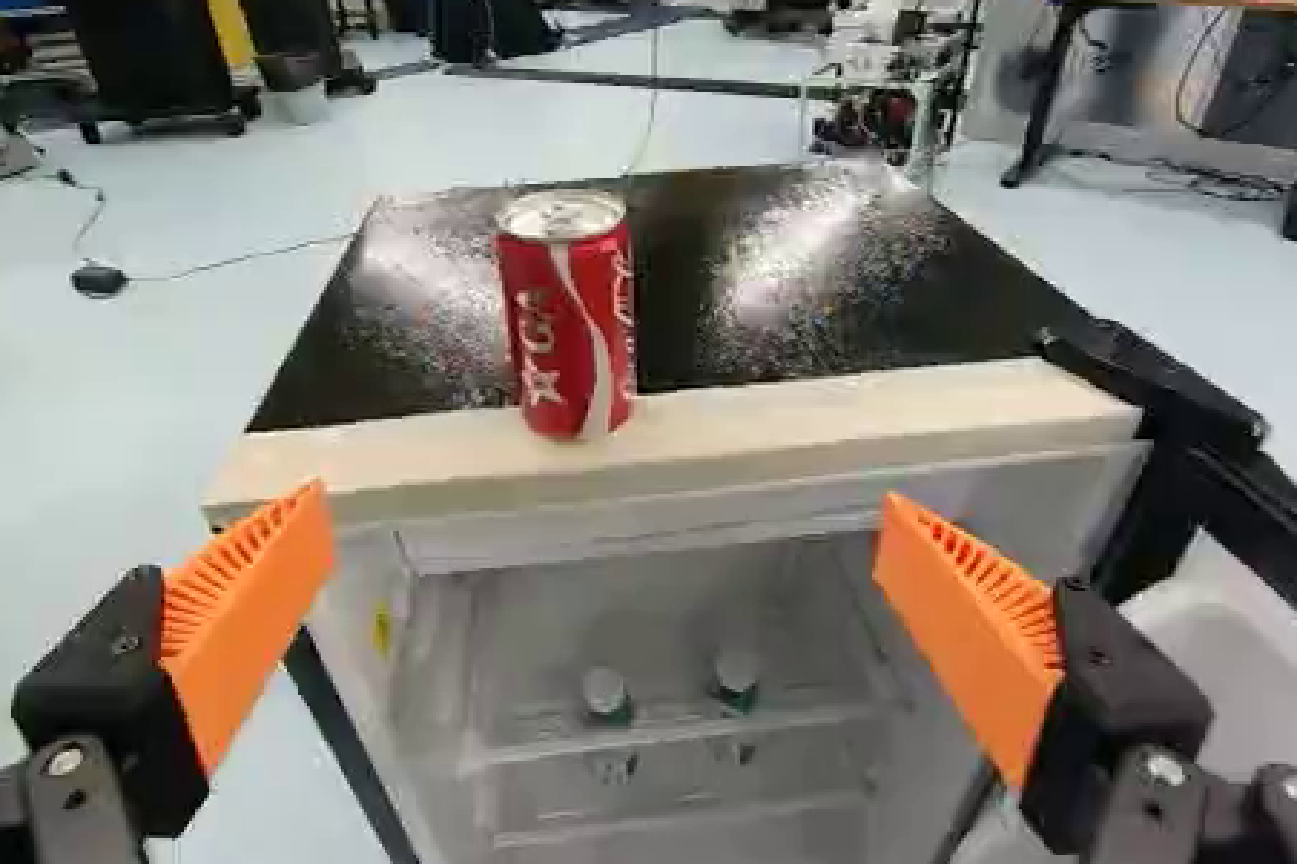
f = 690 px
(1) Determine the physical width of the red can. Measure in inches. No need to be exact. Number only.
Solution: 2
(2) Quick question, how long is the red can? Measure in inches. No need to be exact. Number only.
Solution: 4
